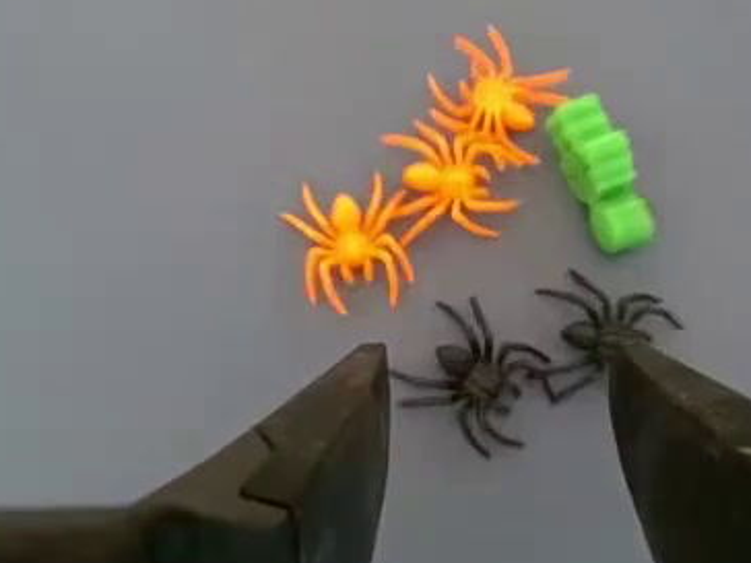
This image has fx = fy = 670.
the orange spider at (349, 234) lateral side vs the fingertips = left
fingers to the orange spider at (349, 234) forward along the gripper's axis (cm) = 5
